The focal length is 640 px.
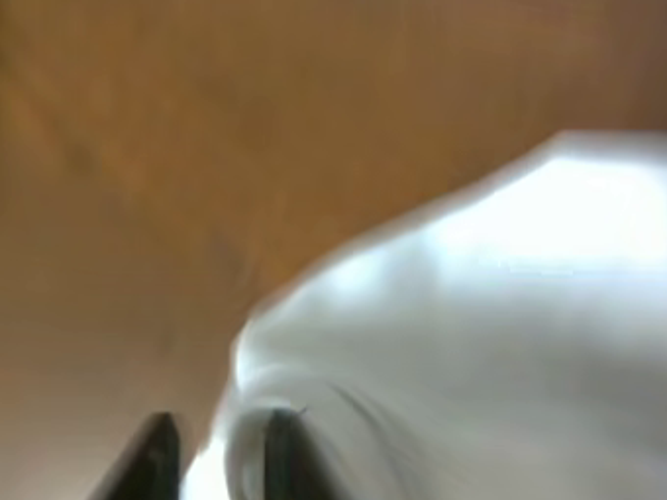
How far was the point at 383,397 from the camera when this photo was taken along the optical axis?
0.753 ft

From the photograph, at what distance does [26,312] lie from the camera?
9.65 inches

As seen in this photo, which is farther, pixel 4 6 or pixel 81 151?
pixel 4 6

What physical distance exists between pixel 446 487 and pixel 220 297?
103mm

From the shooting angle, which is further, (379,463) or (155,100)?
(155,100)

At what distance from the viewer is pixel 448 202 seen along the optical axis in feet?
0.83

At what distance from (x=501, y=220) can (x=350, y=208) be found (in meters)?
0.06

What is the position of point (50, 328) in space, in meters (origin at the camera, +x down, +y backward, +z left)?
(0.032, -0.243, 0.114)

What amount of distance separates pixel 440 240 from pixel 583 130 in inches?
2.80

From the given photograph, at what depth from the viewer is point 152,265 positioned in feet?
0.82

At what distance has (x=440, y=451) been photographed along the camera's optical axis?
0.736 ft

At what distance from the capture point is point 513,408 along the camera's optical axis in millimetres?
228

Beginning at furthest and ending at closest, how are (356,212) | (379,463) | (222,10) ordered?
(222,10)
(356,212)
(379,463)

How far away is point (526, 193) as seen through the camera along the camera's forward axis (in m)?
0.25

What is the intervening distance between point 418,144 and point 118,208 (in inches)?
4.96

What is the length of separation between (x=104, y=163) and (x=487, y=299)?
16.4 cm

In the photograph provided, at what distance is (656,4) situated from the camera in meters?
0.28

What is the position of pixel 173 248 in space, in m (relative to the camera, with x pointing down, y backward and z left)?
(-0.001, -0.252, 0.065)

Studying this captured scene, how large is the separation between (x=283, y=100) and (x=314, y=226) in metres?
0.06

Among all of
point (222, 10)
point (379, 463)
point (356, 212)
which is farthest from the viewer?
point (222, 10)

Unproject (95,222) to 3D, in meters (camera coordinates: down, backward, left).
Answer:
(-0.011, -0.257, 0.101)

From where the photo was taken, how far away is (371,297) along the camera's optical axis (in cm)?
24.2
